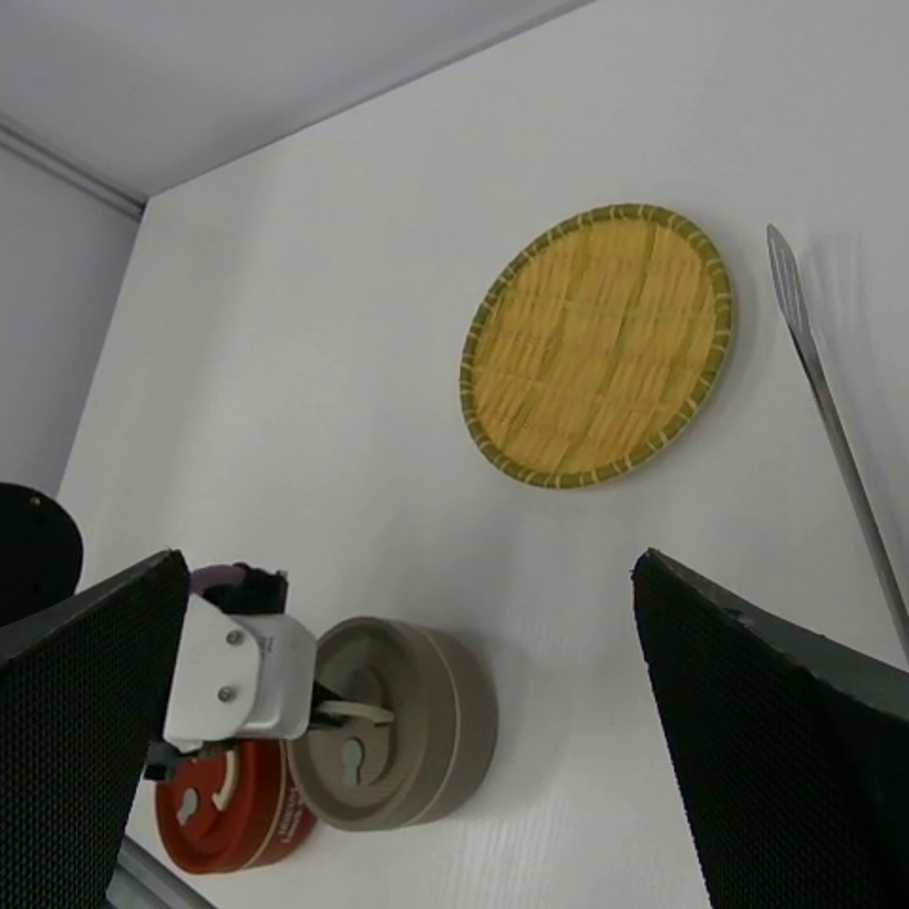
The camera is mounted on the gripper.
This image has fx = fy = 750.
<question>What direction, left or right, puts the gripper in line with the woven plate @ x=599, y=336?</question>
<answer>Right</answer>
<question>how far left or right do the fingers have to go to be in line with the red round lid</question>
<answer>4.6 inches left</answer>
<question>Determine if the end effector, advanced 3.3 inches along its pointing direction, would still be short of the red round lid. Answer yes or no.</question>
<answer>No</answer>
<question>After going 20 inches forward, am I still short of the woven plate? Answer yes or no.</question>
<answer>No</answer>
